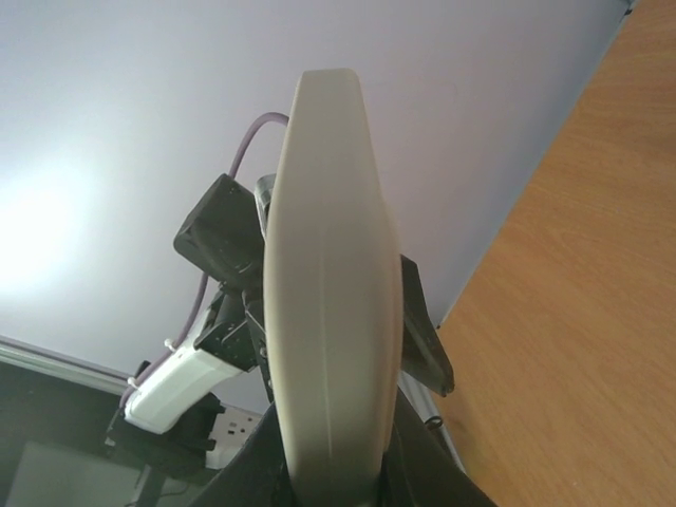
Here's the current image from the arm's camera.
Input: Which sits further from the lens, point (482, 381) or point (48, 364)?
Output: Point (48, 364)
Input: Which sits further from the lens, point (36, 60) or point (207, 413)?
Output: Point (36, 60)
Input: Which sits further from the lens, point (189, 243) or point (331, 142)?
Output: Point (189, 243)
Input: Point (37, 190) to point (482, 381), how far? Roughly is fine. Say it as you would aloud.
Output: Seventy-seven centimetres
Input: Let me know the depth of point (37, 190). Roughly is fine. Say it as you would aloud.
Output: Sixty-eight centimetres
Input: how far between point (36, 60) and point (207, 413)
Roughly is fine. Say it as you would aloud.
Output: Fifty-eight centimetres
